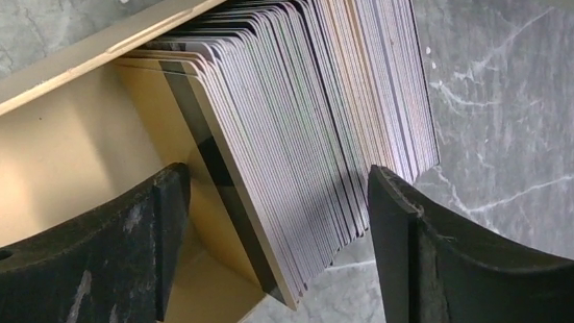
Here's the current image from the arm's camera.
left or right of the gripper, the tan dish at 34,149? Left
